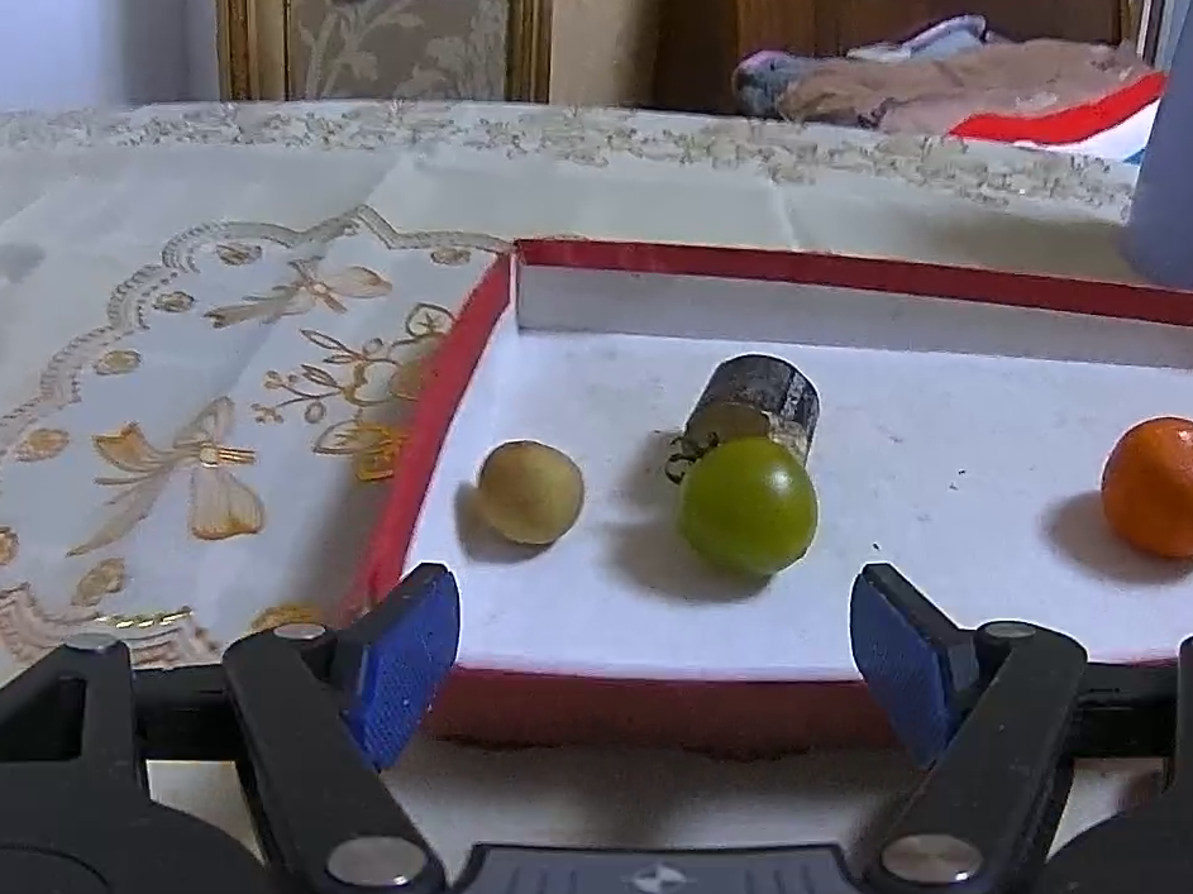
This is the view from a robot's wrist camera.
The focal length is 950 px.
Query: To get to the small tan fruit @ (x=531, y=492), which way along the depth axis does the red-rimmed white tray @ (x=919, y=281) move, closer to the camera or farther from it? Answer in JSON.
Result: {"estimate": "closer"}
Query: In the camera's frame, what displacement brings the green fruit @ (x=747, y=502) to where the small tan fruit @ (x=531, y=492) is? Give left/right, up/down and forward/back. [centimeters] Positive means right and down and forward. Answer in JSON.
Result: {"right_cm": -5.2, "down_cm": -0.1, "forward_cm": 0.6}
Query: If the small tan fruit @ (x=531, y=492) were picked up and set down at the red-rimmed white tray @ (x=919, y=281), which way would it have moved across the image: left or right? Answer in JSON.
Result: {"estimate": "right"}
